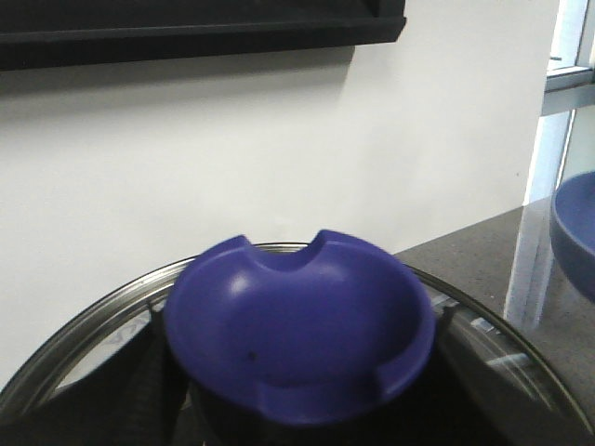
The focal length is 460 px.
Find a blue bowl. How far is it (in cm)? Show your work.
Pixel: (309, 336)
Edges: (168, 338), (434, 320)
Span in the image = sqrt((434 - 168)**2 + (338 - 320)**2) = 267 px
Real span ~ 5.7 cm
Distance from the camera = focal length * real span / span in the image = 460 * 5.7 / 267 = 9.8 cm
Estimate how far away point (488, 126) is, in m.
0.638
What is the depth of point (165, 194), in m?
0.436
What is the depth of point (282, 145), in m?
0.481
